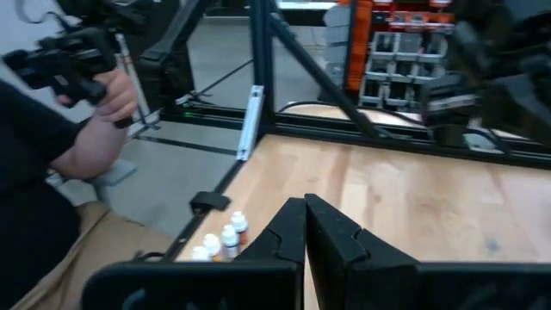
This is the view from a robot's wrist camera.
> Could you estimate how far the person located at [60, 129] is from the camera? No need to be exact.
Maybe 27 in.
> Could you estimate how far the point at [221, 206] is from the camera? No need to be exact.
Maybe 16 in.
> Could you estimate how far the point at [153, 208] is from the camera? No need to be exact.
Maybe 61 in.
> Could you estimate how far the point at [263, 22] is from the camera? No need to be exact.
Maybe 19 in.
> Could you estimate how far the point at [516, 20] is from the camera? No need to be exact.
Maybe 10 in.
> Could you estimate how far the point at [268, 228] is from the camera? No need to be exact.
Maybe 3 in.
